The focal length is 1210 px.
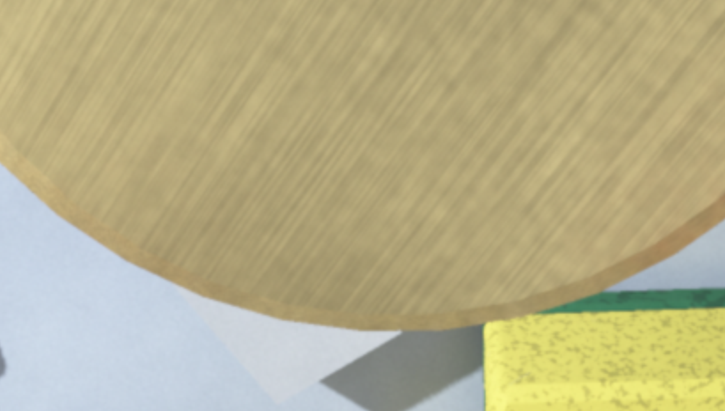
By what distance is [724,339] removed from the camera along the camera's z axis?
20.0 cm

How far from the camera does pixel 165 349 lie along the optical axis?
0.741 feet

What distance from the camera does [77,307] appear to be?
8.75 inches

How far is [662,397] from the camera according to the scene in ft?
0.623

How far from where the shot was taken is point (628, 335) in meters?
0.203

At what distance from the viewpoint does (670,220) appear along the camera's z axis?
0.287 ft
